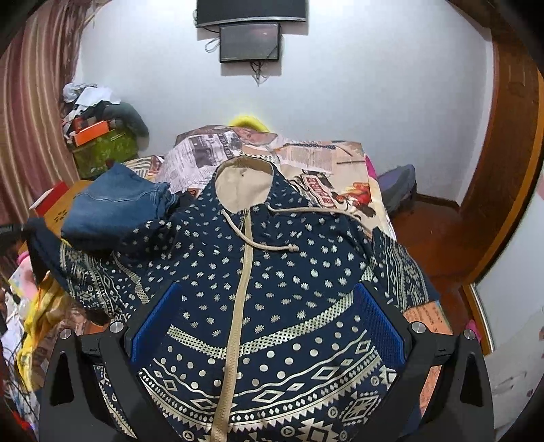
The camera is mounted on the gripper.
Q1. Range to the navy hoodie seen at [272, 272] (inches)?
A1. 11.8 inches

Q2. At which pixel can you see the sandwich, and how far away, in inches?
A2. No sandwich in view, so I can't say.

Q3. how far is pixel [186, 305] from pixel [334, 285] in real life
In inches, please.
A3. 8.1 inches

